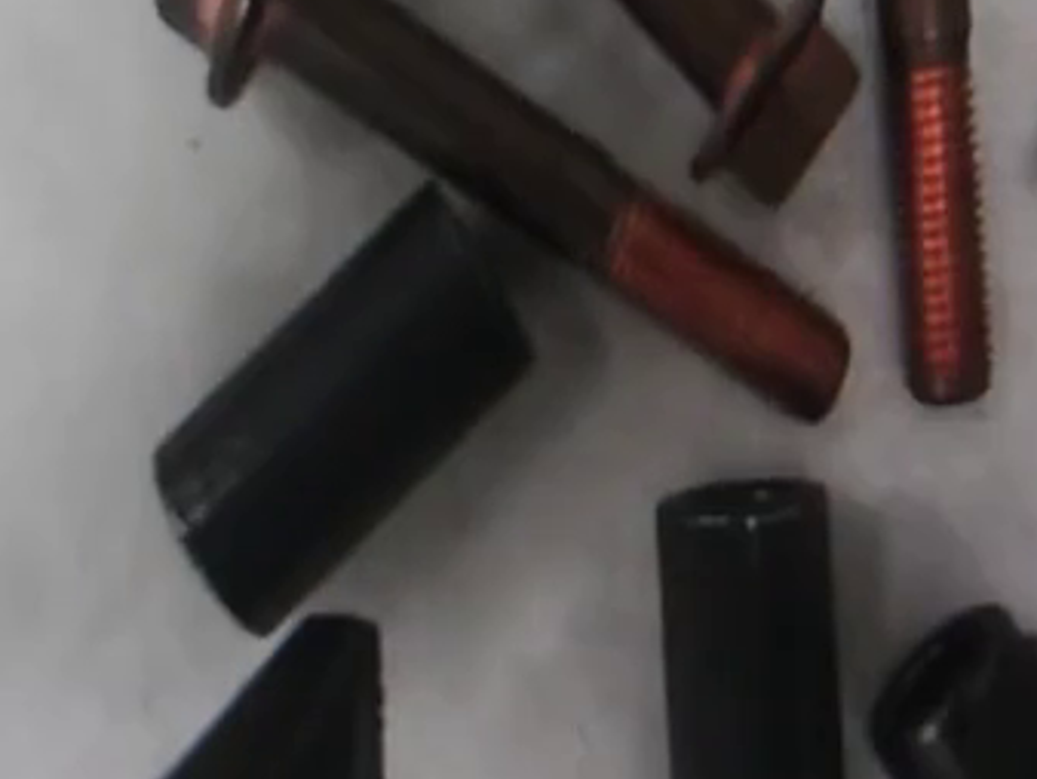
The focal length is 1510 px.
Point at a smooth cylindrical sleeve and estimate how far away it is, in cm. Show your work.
Position in the image: (759, 725)
Edges: (666, 732), (841, 722)
Size in pixels = √((841 − 666)² + (732 − 722)²) = 175 px
Actual size ≈ 1.6 cm
Distance = focal length × actual size ÷ size in pixels = 1510 × 1.6 ÷ 175 = 13.8 cm
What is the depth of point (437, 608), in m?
0.146
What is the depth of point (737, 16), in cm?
13.6
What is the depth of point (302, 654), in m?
0.108
